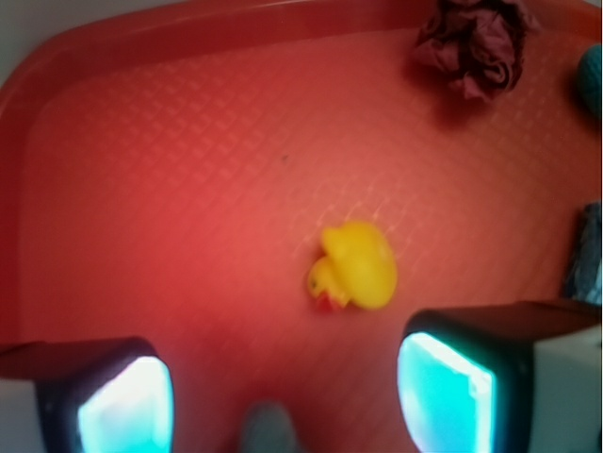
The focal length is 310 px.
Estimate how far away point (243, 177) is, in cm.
12.7
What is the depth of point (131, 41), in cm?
12.7
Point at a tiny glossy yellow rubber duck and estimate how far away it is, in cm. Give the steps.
Pixel: (356, 273)
Edge pixels: (314, 265), (396, 265)
Size in the image = 396 - 314 = 82 px
Physical size: about 2.8 cm
Distance = focal length * physical size / size in the image = 310 * 2.8 / 82 = 10.6 cm
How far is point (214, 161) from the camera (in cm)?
12.8
